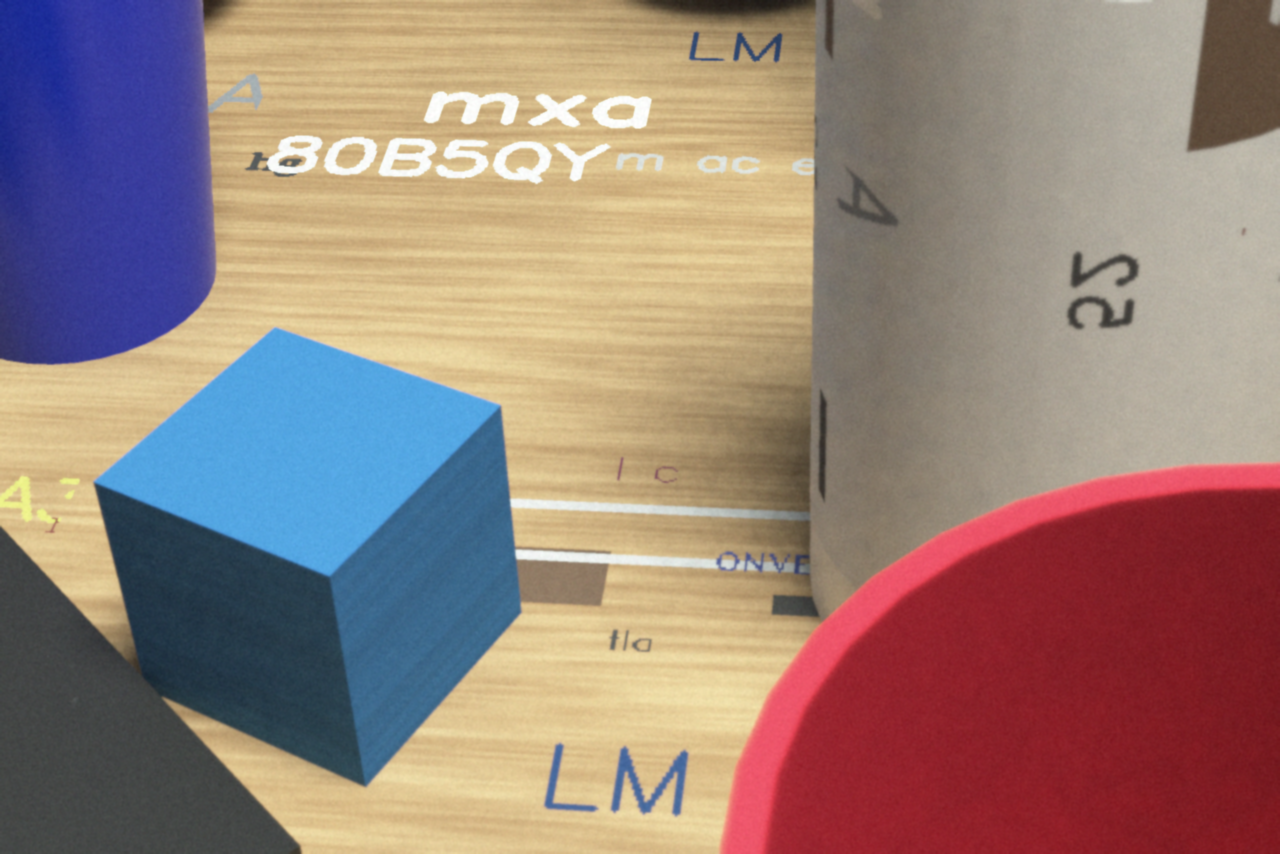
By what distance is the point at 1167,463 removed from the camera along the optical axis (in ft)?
0.91

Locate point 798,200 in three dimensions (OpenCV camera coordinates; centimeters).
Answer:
(3.0, -4.2, 41.4)

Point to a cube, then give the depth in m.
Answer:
(315, 550), 0.283 m

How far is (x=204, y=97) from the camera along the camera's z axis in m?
0.38

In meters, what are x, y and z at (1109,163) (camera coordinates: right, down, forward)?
(0.052, -0.029, 0.248)

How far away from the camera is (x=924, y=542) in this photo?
11.51 inches

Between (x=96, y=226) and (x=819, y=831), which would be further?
(x=96, y=226)

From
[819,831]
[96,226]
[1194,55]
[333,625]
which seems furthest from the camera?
[96,226]

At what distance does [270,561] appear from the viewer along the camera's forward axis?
0.934 feet

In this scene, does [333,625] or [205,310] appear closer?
[333,625]

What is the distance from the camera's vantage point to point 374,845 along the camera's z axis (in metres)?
0.30

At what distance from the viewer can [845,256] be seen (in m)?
0.28

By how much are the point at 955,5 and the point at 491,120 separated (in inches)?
8.20

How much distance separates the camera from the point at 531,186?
42.1 cm

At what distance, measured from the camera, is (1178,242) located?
255 mm

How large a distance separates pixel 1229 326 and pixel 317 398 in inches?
4.84

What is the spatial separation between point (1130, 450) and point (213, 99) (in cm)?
24.1

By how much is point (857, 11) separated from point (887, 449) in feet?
0.20
